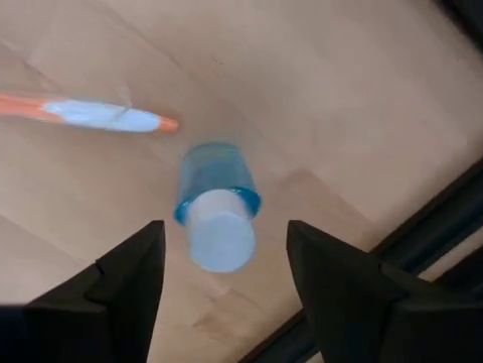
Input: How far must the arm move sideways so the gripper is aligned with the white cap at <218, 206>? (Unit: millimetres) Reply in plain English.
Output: The TCP must translate sideways to align with the white cap at <218, 206>, by 4 mm left.
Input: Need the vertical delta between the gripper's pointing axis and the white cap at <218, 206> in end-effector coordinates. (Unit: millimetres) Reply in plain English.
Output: To bring the jaws onto the white cap at <218, 206> vertically in the wrist view, the gripper should travel 8 mm up.
